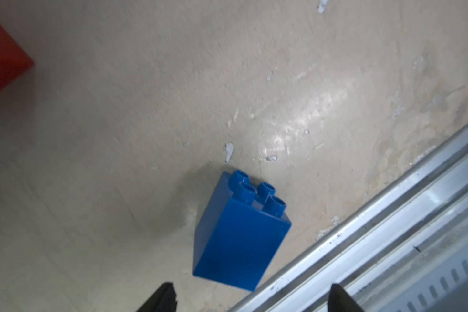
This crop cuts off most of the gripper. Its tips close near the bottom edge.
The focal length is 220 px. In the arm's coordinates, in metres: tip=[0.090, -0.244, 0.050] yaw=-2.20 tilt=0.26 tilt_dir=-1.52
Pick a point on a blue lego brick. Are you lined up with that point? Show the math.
Blue lego brick: pixel (244, 224)
Where the gripper would land: (250, 283)
Gap right in the picture ≈ -0.003 m
Gap up in the picture ≈ 0.029 m
Picture right, in the arm's axes = (cos(yaw), sin(yaw)) = (cos(-2.20), sin(-2.20)) = (-0.589, -0.808)
Picture up, in the arm's axes = (-sin(yaw), cos(yaw)) = (0.808, -0.589)
Move = gap right * picture right + gap up * picture up = -0.003 * (-0.589, -0.808) + 0.029 * (0.808, -0.589) = (0.025, -0.015) m
New position = tip + move = (0.090, -0.244) + (0.025, -0.015) = (0.115, -0.259) m
Distance to move = sqrt(0.025^2 + (-0.015)^2) = 0.029 m
Lined up (within 0.02 m)? 0.029 >= 0.02, so no
